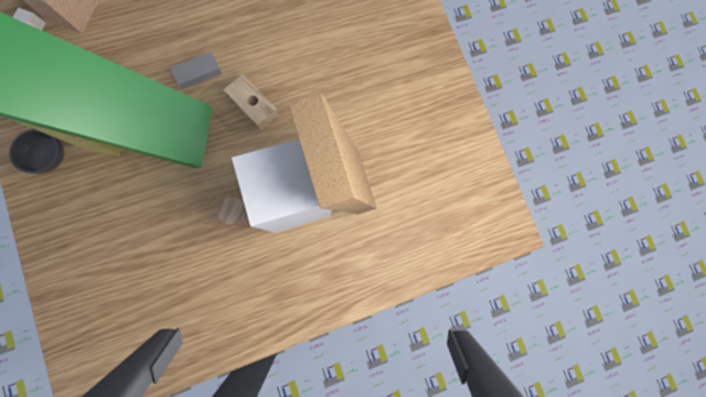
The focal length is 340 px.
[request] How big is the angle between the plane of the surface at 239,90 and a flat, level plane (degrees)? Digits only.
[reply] 0
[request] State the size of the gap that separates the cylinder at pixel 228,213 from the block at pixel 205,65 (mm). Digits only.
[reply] 198
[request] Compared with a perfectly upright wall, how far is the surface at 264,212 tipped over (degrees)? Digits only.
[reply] 90
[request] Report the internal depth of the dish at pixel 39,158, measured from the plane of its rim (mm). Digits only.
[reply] 17
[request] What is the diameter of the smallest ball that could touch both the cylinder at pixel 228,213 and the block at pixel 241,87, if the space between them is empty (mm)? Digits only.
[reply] 113
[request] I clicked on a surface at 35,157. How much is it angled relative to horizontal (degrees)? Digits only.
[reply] 0
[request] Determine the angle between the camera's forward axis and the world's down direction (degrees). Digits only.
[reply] 9
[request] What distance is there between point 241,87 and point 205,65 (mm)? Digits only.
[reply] 68
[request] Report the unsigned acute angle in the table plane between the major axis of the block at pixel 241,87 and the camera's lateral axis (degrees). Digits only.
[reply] 45
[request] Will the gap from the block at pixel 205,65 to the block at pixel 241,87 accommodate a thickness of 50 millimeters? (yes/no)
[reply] No
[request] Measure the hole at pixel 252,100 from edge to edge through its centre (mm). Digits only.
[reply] 16
